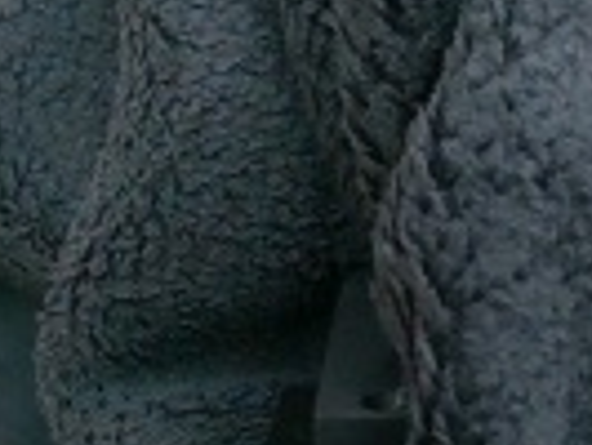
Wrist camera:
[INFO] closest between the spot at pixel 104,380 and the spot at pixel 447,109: The spot at pixel 447,109.
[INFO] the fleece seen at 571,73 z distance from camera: 7.5 cm.
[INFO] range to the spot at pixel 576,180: 7.3 cm.
